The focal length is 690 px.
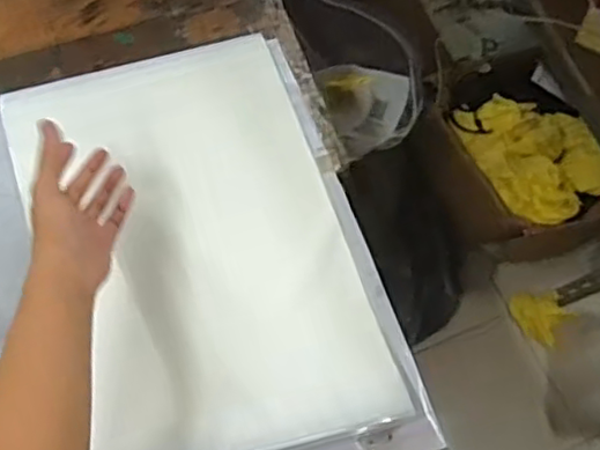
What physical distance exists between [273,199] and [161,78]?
181 millimetres

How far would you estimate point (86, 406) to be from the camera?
45.4 cm

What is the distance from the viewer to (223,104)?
2.383ft

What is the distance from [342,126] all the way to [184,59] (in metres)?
0.40

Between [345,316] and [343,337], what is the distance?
21 mm

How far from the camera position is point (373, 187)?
1582mm

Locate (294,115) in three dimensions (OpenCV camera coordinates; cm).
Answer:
(-1.0, -11.4, 74.7)

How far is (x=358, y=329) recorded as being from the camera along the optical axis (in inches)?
26.22

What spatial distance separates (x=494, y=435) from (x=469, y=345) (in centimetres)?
19.5

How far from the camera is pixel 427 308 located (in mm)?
1609

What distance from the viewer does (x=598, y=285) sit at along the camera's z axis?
1445 millimetres

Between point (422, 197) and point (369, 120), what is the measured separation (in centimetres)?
61.0

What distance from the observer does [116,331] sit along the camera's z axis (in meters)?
0.61

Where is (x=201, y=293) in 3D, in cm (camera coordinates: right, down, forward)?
(-9.4, 6.5, 64.7)

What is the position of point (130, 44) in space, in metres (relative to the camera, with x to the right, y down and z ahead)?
(-0.186, -0.195, 0.742)

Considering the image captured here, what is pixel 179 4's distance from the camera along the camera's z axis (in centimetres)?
79.3

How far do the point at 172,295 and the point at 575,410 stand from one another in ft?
3.53

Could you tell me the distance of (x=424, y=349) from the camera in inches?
63.50
